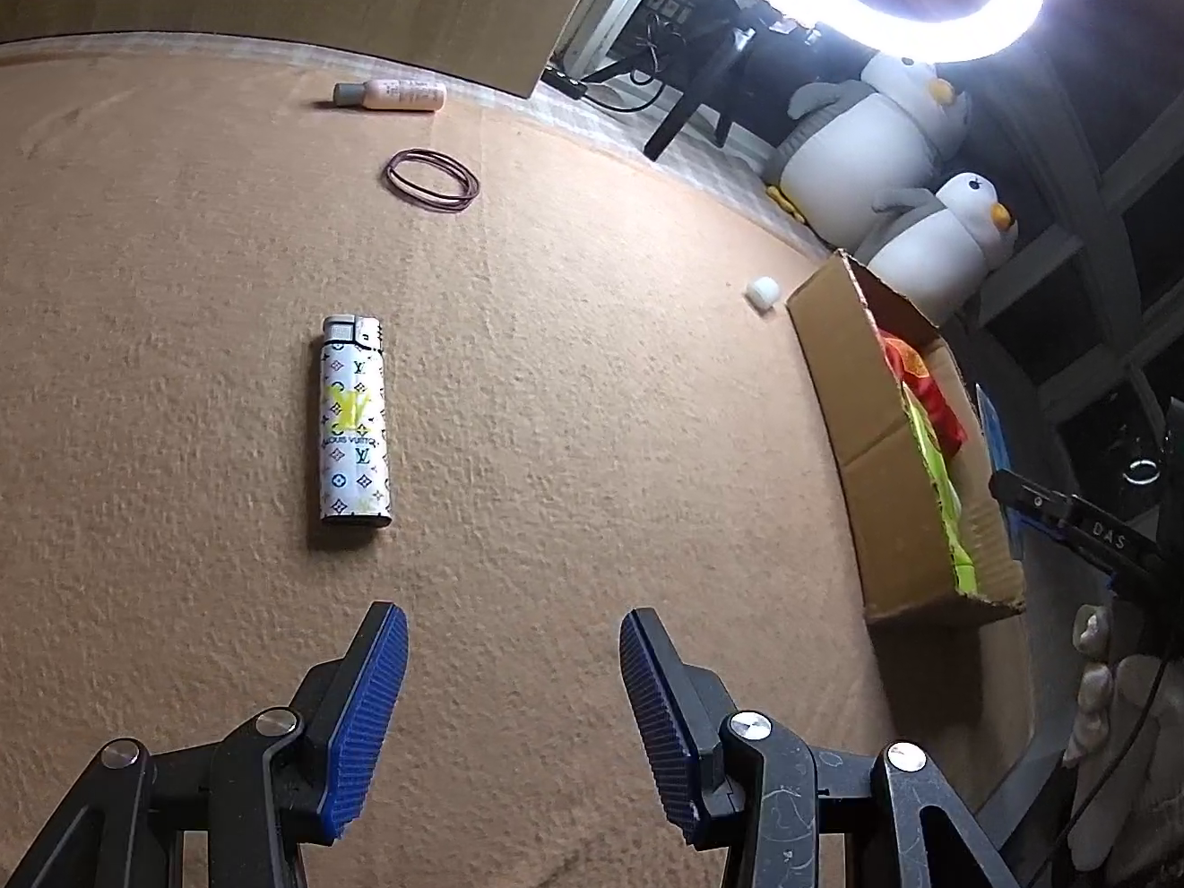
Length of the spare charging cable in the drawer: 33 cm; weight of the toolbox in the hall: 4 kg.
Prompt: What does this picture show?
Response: A black gripper with blue pads reaches over a tan cloth surface holding a patterned lighter, a dark loop of cord or bands, a small bottle and an open cardboard box, with two penguin plush toys and a bright ring light behind.

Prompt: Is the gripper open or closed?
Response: The gripper is open.

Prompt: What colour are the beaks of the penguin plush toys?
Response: Their beaks are orange.

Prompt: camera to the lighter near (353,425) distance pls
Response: Around 7.2 in.

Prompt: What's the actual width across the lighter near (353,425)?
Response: Around 0.9 in.

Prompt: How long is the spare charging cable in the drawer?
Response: 33 cm

